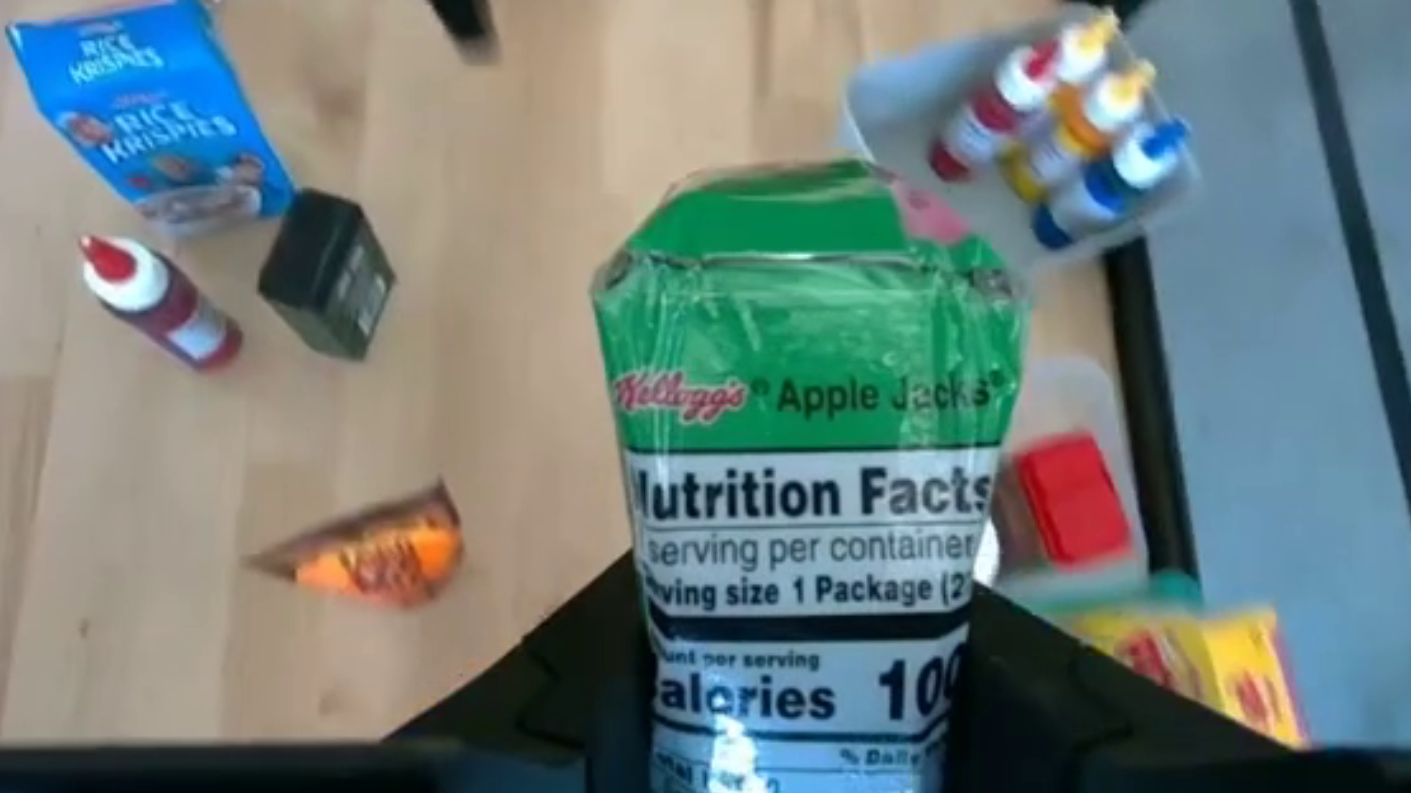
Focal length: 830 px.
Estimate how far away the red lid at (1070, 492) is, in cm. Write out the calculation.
True span ≈ 6.4 cm
Edge pixels: (1050, 438), (1095, 557)
Span in pixels = √((1095 - 1050)² + (557 - 438)²) = 127 px
Distance = focal length × true span / span in pixels = 830 × 6.4 / 127 = 41.8 cm
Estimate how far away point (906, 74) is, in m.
0.477
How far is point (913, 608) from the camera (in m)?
0.074
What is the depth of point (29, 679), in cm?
39.2
